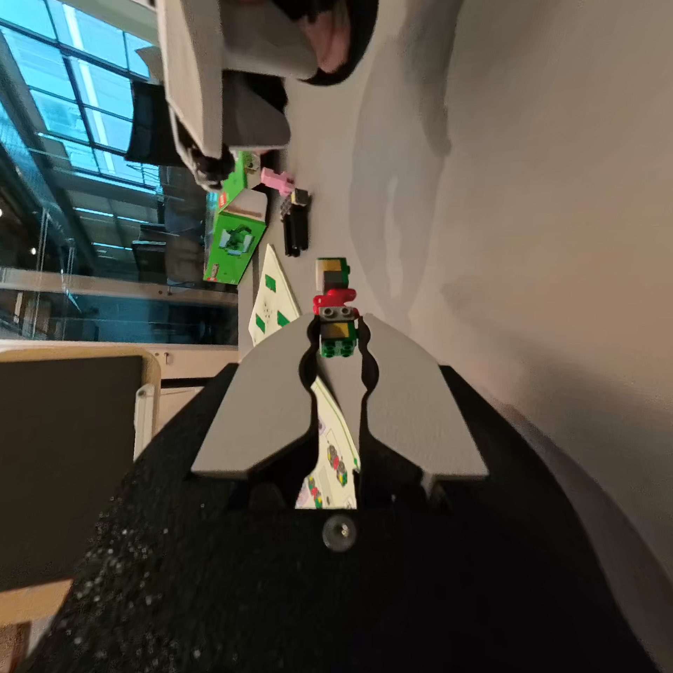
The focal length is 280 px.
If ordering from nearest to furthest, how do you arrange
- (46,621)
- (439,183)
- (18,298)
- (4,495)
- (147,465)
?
(147,465) < (439,183) < (4,495) < (46,621) < (18,298)

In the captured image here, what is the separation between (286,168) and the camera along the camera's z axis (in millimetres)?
395

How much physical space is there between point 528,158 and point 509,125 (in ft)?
0.07

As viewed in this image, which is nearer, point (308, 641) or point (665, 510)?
point (308, 641)

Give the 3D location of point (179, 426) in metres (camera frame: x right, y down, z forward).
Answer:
(-0.040, 0.023, 0.073)

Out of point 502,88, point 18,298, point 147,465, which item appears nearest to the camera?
point 147,465

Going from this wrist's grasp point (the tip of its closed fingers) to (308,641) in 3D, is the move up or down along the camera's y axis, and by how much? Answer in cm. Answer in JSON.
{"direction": "down", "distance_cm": 5.1}

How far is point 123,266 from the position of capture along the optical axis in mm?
4929

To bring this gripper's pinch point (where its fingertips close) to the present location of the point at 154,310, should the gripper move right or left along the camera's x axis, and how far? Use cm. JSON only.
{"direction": "left", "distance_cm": 239.2}

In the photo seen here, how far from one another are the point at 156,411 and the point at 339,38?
1.549 feet

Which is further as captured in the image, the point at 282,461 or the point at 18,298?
the point at 18,298

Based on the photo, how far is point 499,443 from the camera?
7.0cm

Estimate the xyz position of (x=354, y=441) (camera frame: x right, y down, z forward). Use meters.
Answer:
(0.014, 0.083, 0.222)

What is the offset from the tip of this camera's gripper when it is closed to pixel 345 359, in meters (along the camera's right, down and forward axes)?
(0.007, 0.028, 0.096)

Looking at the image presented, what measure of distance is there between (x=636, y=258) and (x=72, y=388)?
580mm

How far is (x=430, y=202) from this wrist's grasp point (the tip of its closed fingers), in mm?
90

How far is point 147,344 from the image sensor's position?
11.091 ft

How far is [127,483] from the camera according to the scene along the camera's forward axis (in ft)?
0.20

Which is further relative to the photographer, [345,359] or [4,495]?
[4,495]

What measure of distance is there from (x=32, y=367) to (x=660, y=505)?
2.029ft

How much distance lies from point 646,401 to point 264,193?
18.87 inches

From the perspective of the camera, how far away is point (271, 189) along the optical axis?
1.512ft

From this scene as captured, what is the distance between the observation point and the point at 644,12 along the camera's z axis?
0.296 ft

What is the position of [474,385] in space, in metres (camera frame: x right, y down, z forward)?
(0.067, 0.023, 0.136)

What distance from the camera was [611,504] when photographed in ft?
0.30

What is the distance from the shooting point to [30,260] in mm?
3821

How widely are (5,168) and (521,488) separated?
19.716 ft
